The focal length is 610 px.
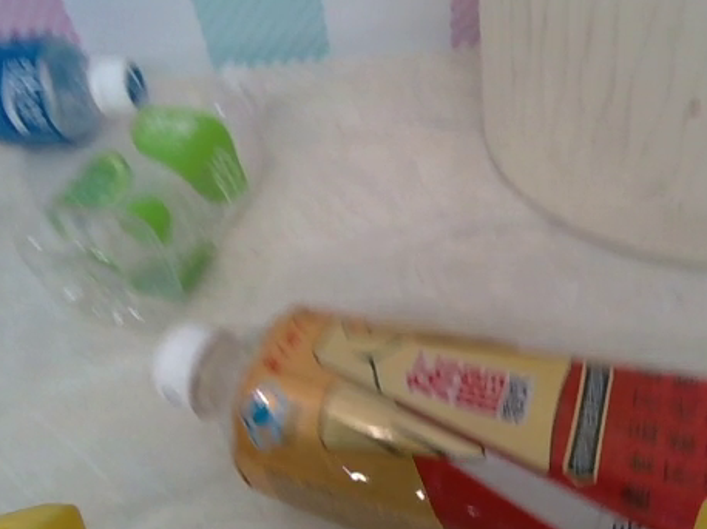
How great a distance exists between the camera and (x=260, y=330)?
0.271 metres

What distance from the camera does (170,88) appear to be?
17.27 inches

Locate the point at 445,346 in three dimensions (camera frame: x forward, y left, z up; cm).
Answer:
(17.4, -2.7, -2.4)

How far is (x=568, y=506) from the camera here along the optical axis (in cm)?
13.9

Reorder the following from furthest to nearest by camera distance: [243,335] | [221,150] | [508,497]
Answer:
[221,150], [243,335], [508,497]

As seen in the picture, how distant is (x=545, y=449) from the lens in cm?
14.7

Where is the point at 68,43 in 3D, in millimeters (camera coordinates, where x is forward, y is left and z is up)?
(382, 172, 133)

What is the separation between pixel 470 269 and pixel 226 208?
123mm

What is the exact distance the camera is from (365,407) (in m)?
0.164

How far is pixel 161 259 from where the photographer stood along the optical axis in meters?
0.263

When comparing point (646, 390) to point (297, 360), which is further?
point (297, 360)

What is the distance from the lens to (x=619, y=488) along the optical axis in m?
0.138

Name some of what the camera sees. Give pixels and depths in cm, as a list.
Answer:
- green-labelled bottle [147,202]: 25.9 cm
- gold-and-red labelled bottle [510,457]: 14.7 cm

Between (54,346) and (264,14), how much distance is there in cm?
26.9

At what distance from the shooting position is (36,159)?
38.8 centimetres

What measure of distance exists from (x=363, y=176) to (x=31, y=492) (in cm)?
21.6

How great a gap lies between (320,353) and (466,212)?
156mm

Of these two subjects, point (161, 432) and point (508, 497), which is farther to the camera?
point (161, 432)
